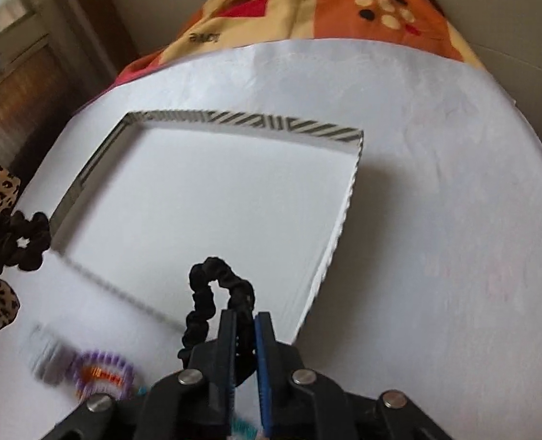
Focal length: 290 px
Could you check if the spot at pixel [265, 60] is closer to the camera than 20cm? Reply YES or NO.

NO

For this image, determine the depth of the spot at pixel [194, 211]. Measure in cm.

Approximately 30.1cm.

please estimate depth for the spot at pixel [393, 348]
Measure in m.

0.196m or so.

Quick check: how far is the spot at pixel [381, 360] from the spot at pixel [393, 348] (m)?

Approximately 0.014m.

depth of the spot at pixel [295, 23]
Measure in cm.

38.1cm, roughly.

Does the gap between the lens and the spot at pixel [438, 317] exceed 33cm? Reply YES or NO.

NO

